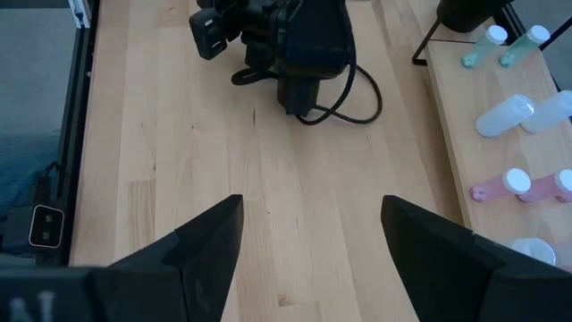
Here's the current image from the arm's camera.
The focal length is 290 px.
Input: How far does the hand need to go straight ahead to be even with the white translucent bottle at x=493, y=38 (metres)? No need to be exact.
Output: 0.33m forward.
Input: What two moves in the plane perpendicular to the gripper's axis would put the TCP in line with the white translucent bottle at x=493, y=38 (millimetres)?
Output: It's 269mm right and 72mm up.
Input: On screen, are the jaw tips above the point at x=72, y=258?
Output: Yes.
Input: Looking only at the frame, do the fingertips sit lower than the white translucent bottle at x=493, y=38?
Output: Yes.
